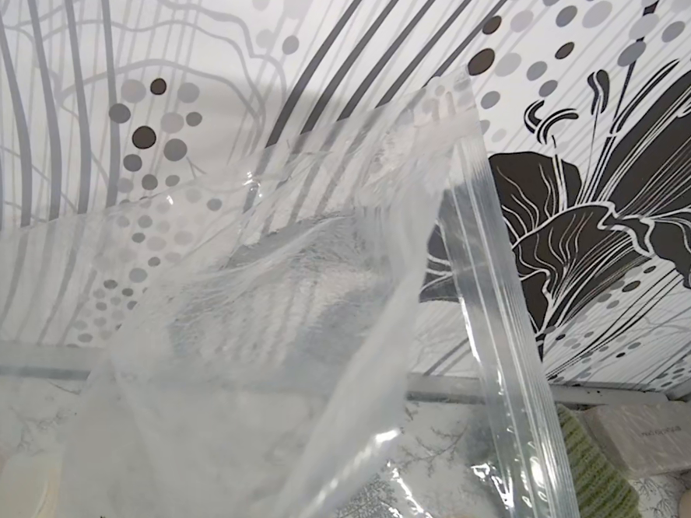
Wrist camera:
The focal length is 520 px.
What is the depth separation between point (29, 109) and point (623, 427), the farther of the two?
Point (623, 427) is farther by 365 millimeters.
camera distance: point (679, 137) less than point (106, 187)?
nope
what depth is point (236, 49) at
About 278 millimeters.
What distance separates point (140, 106) from the camera?
Approximately 284 millimeters.
If I'm looking through this camera, how far away is point (646, 37)?
Maybe 353 millimeters.
